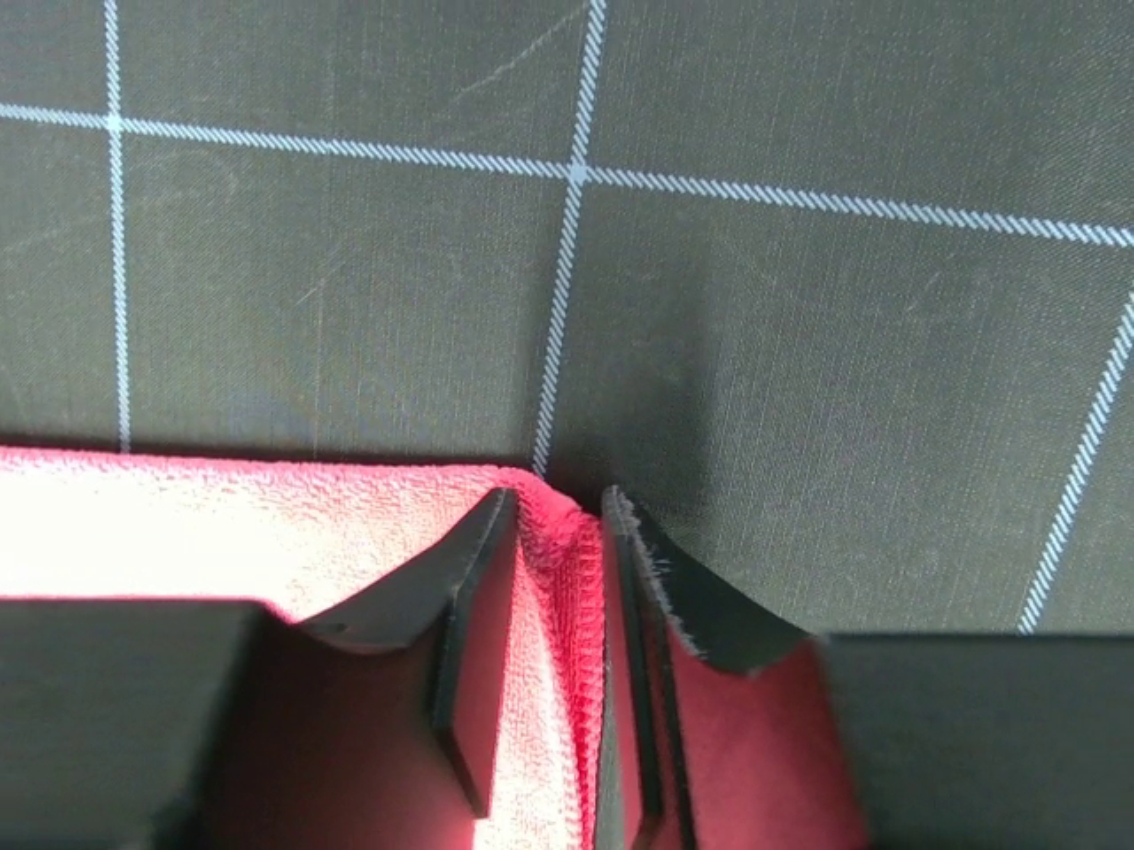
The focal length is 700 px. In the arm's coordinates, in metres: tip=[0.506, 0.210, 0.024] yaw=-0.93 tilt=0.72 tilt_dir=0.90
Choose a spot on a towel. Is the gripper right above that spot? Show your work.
Towel: at (286, 535)
Where the gripper would land: (558, 505)
Gap right in the picture ≈ -0.068 m
Gap up in the picture ≈ -0.012 m
Picture right, in the arm's axes = (cos(yaw), sin(yaw)) = (cos(-0.93), sin(-0.93)) = (0.598, -0.802)
Picture up, in the arm's axes = (-sin(yaw), cos(yaw)) = (0.802, 0.598)
Move = gap right × picture right + gap up × picture up = -0.068 × (0.598, -0.802) + (-0.012) × (0.802, 0.598) = (-0.050, 0.047) m
New position = tip + move = (0.506, 0.210) + (-0.050, 0.047) = (0.456, 0.257) m
Distance to move = √((-0.050)² + 0.047²) = 0.069 m
Lined up (within 0.02 m)? 0.069 ≥ 0.02, so no
